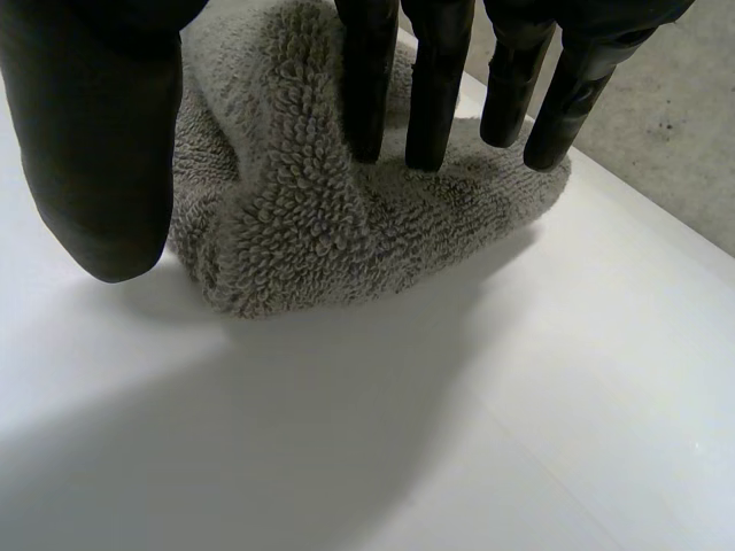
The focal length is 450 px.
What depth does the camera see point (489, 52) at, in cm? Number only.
65

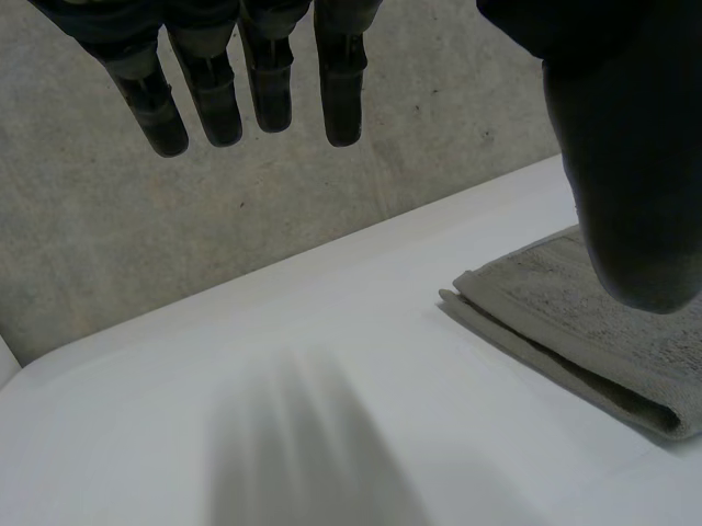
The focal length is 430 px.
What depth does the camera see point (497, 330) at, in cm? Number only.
29

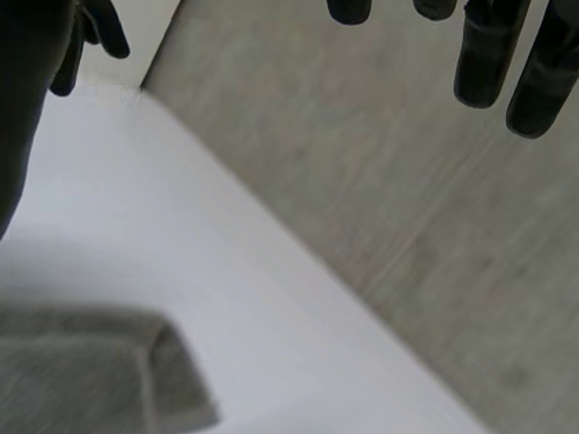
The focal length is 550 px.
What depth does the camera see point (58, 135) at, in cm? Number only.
66

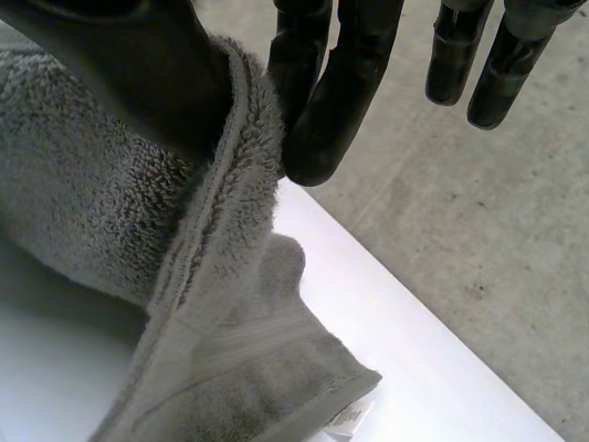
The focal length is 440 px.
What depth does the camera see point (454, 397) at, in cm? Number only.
48

